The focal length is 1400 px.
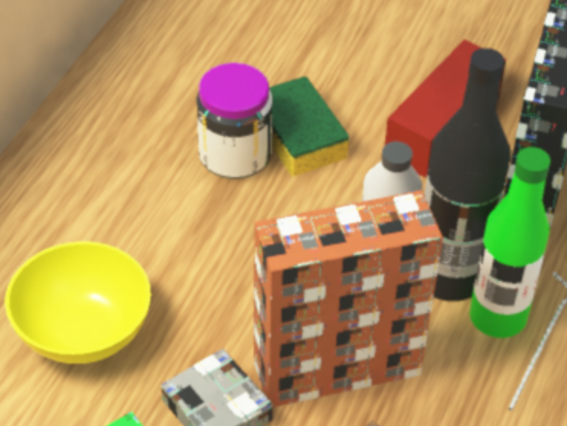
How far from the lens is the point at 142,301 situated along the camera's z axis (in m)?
1.39

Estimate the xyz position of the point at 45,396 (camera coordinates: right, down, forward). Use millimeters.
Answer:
(-229, 177, 1358)

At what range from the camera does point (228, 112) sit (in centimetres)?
147.5

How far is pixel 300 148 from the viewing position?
1.53 meters

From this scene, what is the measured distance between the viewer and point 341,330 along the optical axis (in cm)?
128.7

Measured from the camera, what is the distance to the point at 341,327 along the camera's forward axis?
1.28m

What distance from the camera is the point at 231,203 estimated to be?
5.014 feet

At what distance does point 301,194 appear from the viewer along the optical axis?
153.9 centimetres

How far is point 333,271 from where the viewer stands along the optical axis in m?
1.22

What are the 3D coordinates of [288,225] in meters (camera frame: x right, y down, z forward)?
(0.004, 0.011, 1.230)

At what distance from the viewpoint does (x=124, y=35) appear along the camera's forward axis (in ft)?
5.59

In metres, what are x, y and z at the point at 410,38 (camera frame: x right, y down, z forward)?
(0.154, -0.212, 1.714)
